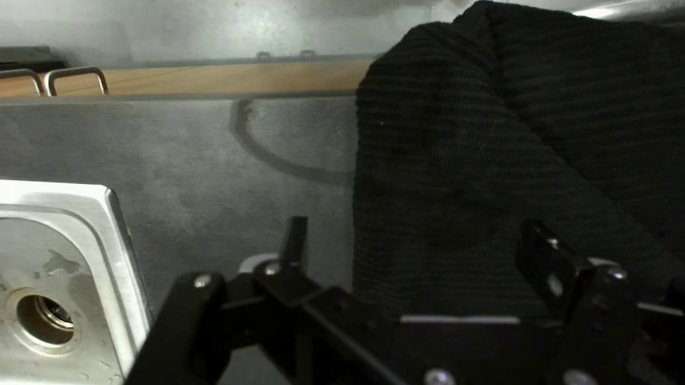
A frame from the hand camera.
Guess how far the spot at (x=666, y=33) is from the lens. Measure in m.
0.225 m
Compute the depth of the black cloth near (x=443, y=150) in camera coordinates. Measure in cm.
21.1 cm
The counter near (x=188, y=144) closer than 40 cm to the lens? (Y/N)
Y
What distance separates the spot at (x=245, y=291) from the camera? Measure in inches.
4.4 in
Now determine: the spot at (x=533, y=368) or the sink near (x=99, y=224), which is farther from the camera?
the sink near (x=99, y=224)
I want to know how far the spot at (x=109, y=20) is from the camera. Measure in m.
1.058 m
